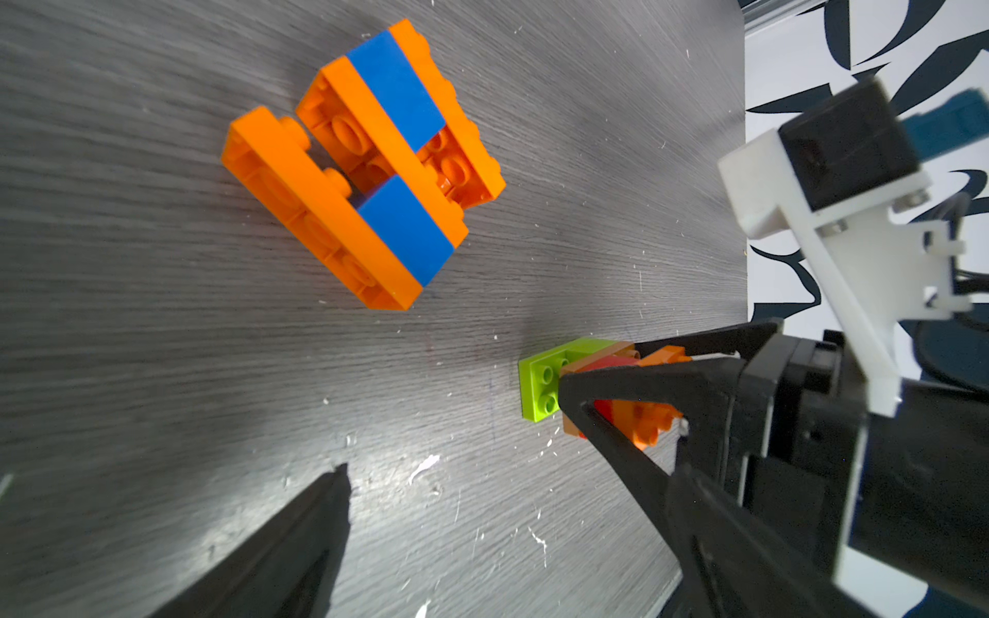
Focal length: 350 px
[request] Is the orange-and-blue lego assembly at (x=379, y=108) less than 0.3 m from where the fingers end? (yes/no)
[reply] yes
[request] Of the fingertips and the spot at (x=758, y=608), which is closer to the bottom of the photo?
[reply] the spot at (x=758, y=608)
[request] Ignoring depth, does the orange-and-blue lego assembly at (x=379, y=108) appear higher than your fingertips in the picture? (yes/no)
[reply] yes
